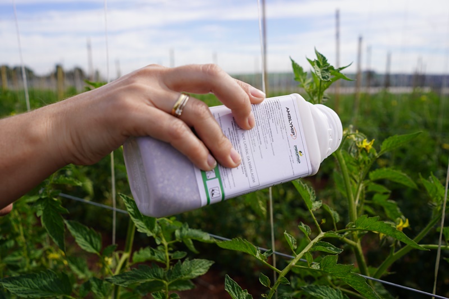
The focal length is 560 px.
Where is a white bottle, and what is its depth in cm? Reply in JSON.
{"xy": [258, 147], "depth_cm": 50.1}
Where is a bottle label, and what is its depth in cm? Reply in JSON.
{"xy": [259, 151], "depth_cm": 50.0}
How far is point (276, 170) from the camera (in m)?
0.505
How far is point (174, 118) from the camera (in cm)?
43.9
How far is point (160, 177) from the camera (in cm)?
45.8
